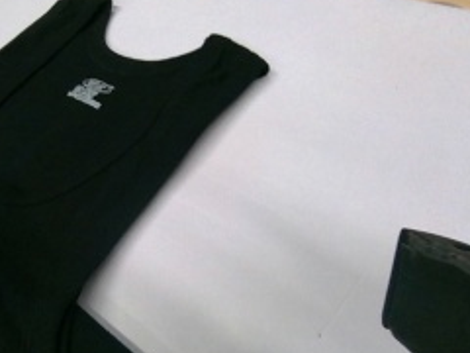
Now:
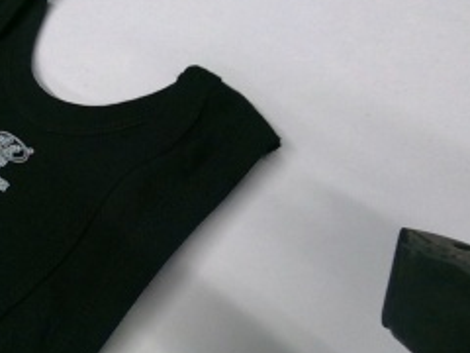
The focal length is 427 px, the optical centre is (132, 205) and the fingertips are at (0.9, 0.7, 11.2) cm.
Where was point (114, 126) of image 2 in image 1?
[165, 70]
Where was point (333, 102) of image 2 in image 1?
[299, 50]
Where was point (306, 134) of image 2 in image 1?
[284, 66]
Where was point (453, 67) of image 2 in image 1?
[366, 30]
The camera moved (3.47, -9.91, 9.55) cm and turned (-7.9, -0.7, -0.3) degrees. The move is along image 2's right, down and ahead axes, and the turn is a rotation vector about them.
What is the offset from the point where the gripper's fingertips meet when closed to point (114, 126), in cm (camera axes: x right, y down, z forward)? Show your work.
In image 1: (165, 70)
Lens distortion: small
With the camera's turn undone = (165, 70) rotated by (7.9, 0.7, 0.3) degrees = (173, 2)
Parallax in y = 2 - 126 = -124 px
Pixels from centre = 2 - 205 = -203 px
Depth = (focal length × move down - pixels from centre × move ahead) / parallax = (427 × (-9.91) - (-203) × 9.55) / (-124) = (-4231.57 - (-1938.65)) / (-124) = -2292.92 / (-124) = 18.5 cm
Right of the camera = (x - centre x) × depth / focal length = (114 - 132) × 18.5 / 427 = -0.8 cm
Down from the camera = (y - centre y) × depth / focal length = (126 - 205) × 18.5 / 427 = -3.4 cm
Offset = (right, down, depth) - fingertips = (-0.8, -3.4, 18.5) - (0.9, 0.7, 11.2) = (-1.7, -4.1, 7.3) cm
Would closing now pinch that exact spot? no
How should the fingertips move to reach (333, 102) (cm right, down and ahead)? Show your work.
In image 1: (299, 50)
Lens distortion: small
With the camera's turn undone = (299, 50) rotated by (7.9, 0.7, 0.3) degrees = (317, -21)
Parallax in y = -21 - 102 = -123 px
Pixels from centre = -21 - 205 = -226 px
Depth = (focal length × move down - pixels from centre × move ahead) / parallax = (427 × (-9.91) - (-226) × 9.55) / (-123) = (-4231.57 - (-2158.3)) / (-123) = -2073.27 / (-123) = 16.9 cm
Right of the camera = (x - centre x) × depth / focal length = (333 - 132) × 16.9 / 427 = 8.0 cm
Down from the camera = (y - centre y) × depth / focal length = (102 - 205) × 16.9 / 427 = -4.1 cm
Offset = (right, down, depth) - fingertips = (8.0, -4.1, 16.9) - (0.9, 0.7, 11.2) = (7.1, -4.8, 5.7) cm
Would closing now pinch that exact spot? no
